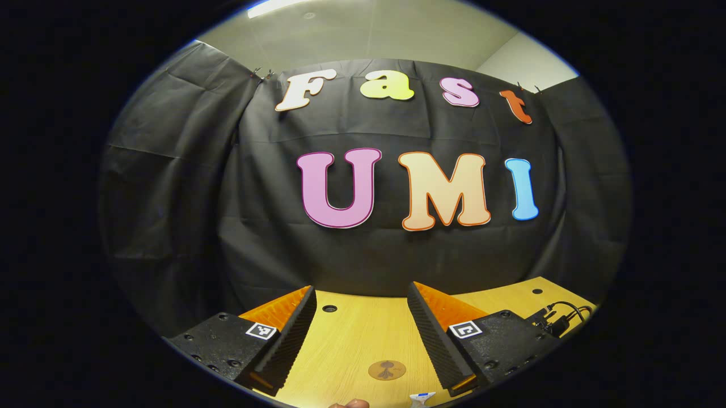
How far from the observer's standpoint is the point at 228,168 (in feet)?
2.154

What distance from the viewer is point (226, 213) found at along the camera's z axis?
2.088 ft

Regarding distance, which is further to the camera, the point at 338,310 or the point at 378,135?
the point at 378,135

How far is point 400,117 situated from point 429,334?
2.469 ft

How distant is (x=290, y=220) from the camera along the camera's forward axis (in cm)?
64.2

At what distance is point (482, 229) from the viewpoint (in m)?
0.551

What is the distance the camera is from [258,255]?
2.105 ft

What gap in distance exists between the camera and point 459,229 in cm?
56.9

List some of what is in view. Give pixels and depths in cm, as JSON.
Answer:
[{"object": "wooden desktop", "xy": [352, 340], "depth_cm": 36.3}]

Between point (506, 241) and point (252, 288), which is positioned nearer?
point (506, 241)

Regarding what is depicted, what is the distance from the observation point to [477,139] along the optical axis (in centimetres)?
57.0

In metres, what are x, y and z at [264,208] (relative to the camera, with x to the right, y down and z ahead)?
(-0.391, 0.008, 0.654)

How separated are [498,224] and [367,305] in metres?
0.587

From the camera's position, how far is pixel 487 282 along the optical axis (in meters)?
0.546

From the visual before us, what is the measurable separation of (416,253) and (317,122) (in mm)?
705

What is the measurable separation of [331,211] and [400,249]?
0.284m

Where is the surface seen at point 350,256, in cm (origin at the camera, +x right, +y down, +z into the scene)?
(-4.1, 20.3, 62.5)
